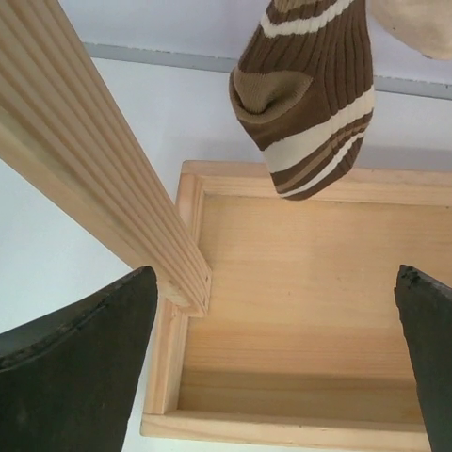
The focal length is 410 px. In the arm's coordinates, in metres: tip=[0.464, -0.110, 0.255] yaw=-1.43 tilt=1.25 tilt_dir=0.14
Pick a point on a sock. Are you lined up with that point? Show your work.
Sock: at (301, 75)
Going straight down, the gripper lands at: (277, 341)
Gap right in the image: about 0.012 m
Gap up in the image: about 0.093 m
Image right, in the arm's axes = (cos(yaw), sin(yaw)) = (cos(-1.43), sin(-1.43)) = (0.140, -0.990)
Image up, in the arm's axes = (-sin(yaw), cos(yaw)) = (0.990, 0.140)
Move = gap right * image right + gap up * image up = 0.012 * (0.140, -0.990) + 0.093 * (0.990, 0.140) = (0.094, 0.001) m
New position = tip + move = (0.464, -0.110) + (0.094, 0.001) = (0.558, -0.109) m
Distance to move = sqrt(0.094^2 + 0.001^2) = 0.094 m
Lined up (within 0.02 m)? 0.094 >= 0.02, so no
